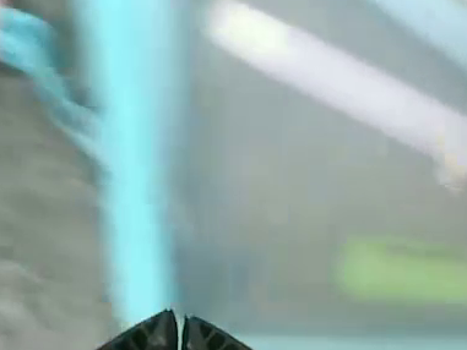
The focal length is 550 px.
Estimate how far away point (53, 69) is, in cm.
13.6
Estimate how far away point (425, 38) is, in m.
0.141
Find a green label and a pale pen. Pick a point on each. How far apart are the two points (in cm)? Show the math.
Green label: pixel (418, 273), depth ≈ 15.4 cm
Pale pen: pixel (369, 97), depth ≈ 14.3 cm
Difference across the image ≈ 4.9 cm
Depth difference = 15.4 - 14.3 = 1.1 cm
Total distance = sqrt(difference across the image^2 + depth difference^2) = sqrt(4.9^2 + 1.1^2) = 5.0 cm
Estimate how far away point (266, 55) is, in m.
0.136
